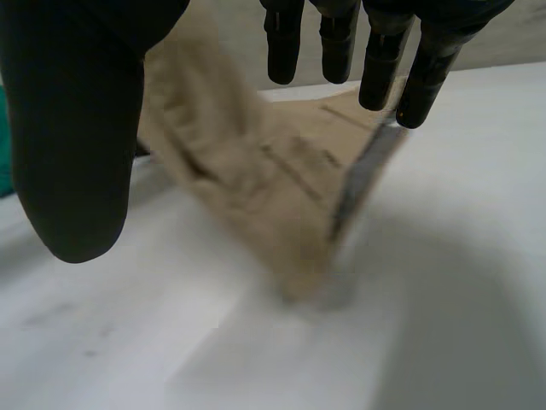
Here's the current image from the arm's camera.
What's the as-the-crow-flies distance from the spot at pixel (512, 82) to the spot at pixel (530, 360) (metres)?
around 0.451 metres

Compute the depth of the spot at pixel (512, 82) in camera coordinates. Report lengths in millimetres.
around 444 millimetres

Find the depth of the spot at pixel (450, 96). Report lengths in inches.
around 17.0 inches

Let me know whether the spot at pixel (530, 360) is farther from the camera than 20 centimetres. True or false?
false

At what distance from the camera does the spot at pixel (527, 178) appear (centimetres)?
around 22.4 centimetres

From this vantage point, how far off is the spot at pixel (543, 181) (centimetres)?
around 21.7 centimetres

